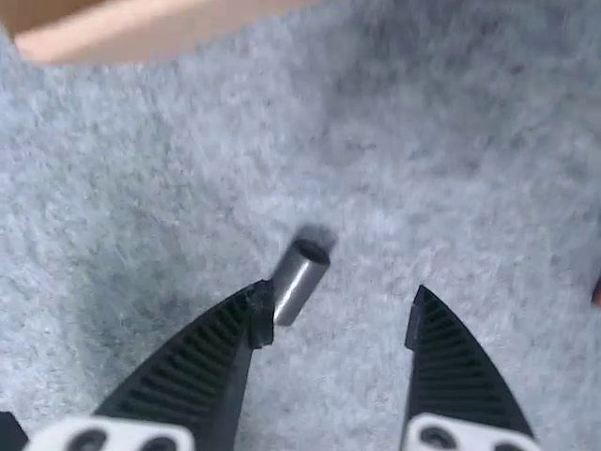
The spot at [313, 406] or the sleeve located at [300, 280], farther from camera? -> the spot at [313, 406]
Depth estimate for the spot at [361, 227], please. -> roughly 17.2 cm
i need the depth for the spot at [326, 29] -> roughly 14.4 cm
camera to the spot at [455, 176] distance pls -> roughly 16.2 cm
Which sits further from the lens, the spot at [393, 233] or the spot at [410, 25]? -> the spot at [393, 233]
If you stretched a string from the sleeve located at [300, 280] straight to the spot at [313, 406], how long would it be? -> roughly 8.1 cm
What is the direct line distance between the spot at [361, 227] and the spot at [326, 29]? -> roughly 7.4 cm
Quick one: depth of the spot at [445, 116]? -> roughly 15.4 cm
